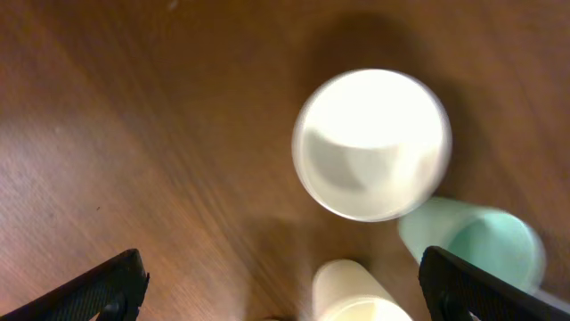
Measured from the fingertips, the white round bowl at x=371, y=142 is 0.205 metres away.
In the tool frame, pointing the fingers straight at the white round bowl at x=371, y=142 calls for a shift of 0.082 metres to the right and 0.033 metres down.
